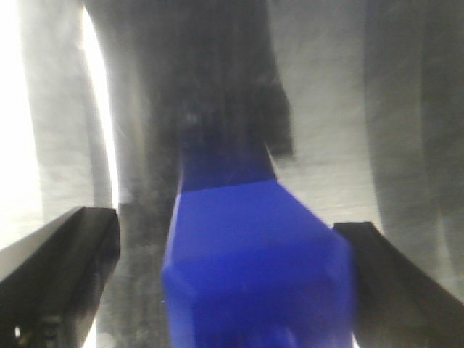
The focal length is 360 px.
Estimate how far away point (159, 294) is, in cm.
14.2
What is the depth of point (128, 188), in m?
0.131
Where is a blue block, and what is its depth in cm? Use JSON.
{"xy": [258, 275], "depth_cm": 7.3}
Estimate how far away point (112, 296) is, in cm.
14.3
